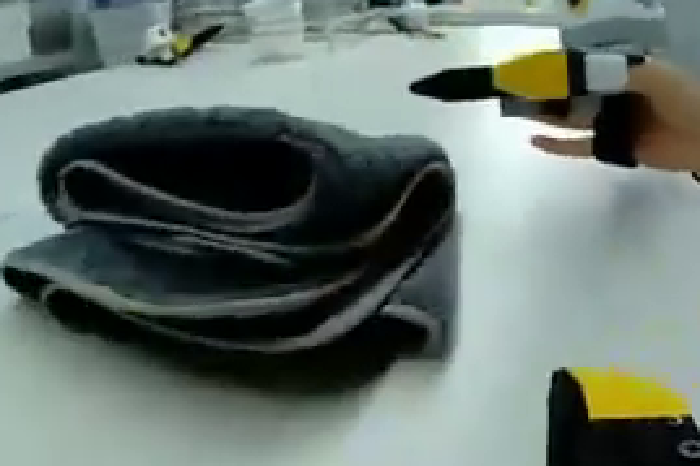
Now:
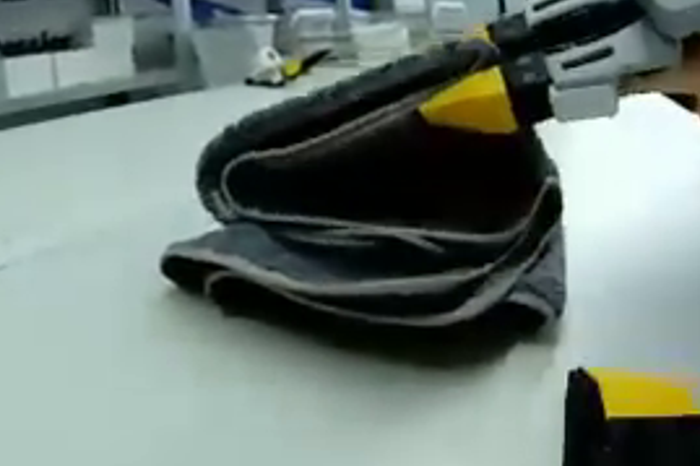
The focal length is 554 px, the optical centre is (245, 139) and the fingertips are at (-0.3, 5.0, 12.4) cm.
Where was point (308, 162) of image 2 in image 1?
[147, 168]
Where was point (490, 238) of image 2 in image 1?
[347, 247]
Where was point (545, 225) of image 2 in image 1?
[424, 223]
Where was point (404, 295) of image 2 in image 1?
[245, 317]
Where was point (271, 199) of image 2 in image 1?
[113, 203]
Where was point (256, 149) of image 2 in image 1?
[89, 157]
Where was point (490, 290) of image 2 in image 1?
[356, 304]
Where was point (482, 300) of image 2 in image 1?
[347, 317]
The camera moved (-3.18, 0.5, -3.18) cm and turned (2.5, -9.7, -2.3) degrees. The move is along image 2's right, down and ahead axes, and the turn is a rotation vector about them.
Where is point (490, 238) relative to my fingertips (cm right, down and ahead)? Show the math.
In image 1: (347, 247)
Lens distortion: too large to triangulate
Depth ≈ 23.6 cm
Right of the camera ≈ 11.4 cm
Down from the camera ≈ 4.6 cm
Offset = (right, down, depth) - fingertips = (11.4, 4.6, 23.6) - (-0.3, 5.0, 12.4) = (11.7, -0.4, 11.2) cm
If I closed now, would that point be between the fingertips? no
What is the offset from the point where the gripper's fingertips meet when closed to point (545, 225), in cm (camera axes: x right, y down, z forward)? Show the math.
In image 1: (424, 223)
Lens distortion: too large to triangulate
Depth ≈ 27.8 cm
Right of the camera ≈ 17.0 cm
Down from the camera ≈ 4.9 cm
Offset = (right, down, depth) - fingertips = (17.0, 4.9, 27.8) - (-0.3, 5.0, 12.4) = (17.3, -0.1, 15.4) cm
If I closed now, would that point be between the fingertips? no
